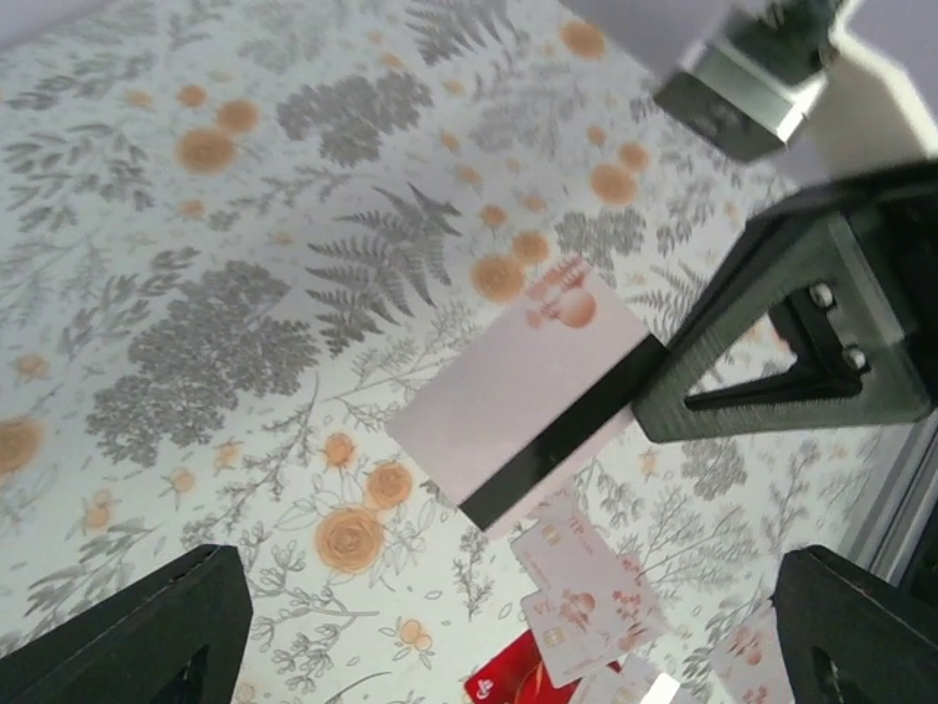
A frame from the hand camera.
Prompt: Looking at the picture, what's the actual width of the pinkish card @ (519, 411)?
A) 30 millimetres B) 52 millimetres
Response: B

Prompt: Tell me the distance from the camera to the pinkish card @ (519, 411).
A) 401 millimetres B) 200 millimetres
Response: B

